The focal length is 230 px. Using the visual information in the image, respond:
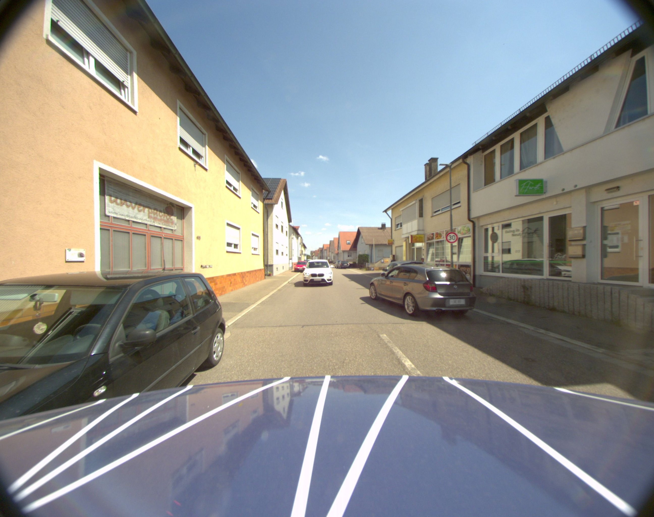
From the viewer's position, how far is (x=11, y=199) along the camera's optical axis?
314cm

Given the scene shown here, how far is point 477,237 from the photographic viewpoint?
36.6 ft

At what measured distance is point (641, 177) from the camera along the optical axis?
5.29 metres

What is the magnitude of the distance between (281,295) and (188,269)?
178 inches

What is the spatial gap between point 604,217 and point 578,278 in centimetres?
186

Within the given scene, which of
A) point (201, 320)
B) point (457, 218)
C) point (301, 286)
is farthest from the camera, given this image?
point (301, 286)

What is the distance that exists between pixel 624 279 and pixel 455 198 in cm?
776

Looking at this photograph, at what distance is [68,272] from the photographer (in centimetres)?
385

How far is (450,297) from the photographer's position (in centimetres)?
560

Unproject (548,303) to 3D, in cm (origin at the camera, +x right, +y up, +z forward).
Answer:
(651, -125, 679)

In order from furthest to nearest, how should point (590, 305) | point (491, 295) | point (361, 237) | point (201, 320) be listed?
point (361, 237), point (491, 295), point (590, 305), point (201, 320)

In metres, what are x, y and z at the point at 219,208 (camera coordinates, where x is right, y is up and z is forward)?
(-4.63, 2.24, 9.73)

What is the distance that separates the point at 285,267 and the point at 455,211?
20770 millimetres

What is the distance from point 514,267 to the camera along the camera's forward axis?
31.4 feet

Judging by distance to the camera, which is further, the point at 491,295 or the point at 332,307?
the point at 491,295

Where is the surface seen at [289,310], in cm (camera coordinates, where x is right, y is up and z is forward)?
(-132, -168, 785)

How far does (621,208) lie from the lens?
6020 mm

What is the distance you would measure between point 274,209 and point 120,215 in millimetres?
17364

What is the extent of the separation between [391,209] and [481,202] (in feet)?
40.2

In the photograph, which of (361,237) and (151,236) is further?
(361,237)

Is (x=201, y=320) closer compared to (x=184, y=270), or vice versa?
(x=201, y=320)

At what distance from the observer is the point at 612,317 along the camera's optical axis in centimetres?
528

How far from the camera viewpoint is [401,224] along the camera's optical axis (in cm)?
2195
